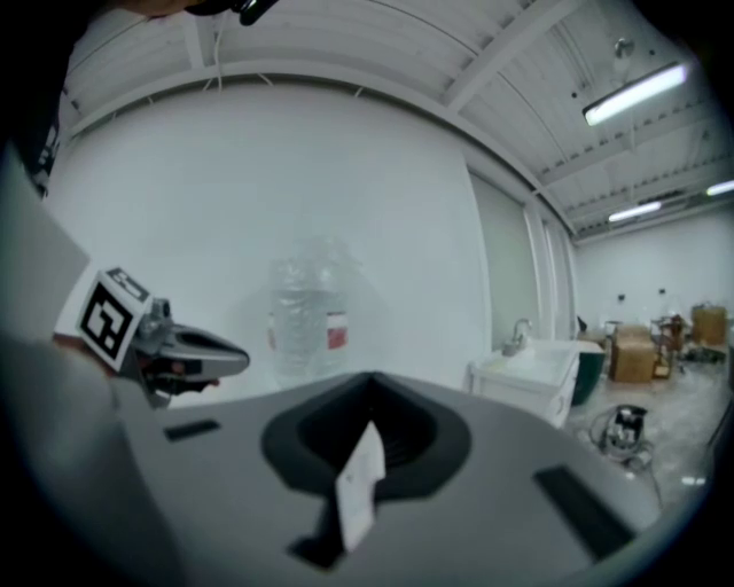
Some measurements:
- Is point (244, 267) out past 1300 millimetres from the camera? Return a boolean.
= False
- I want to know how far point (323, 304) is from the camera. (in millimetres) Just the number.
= 440
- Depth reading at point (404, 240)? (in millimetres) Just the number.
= 841
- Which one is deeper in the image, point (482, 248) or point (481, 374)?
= point (482, 248)
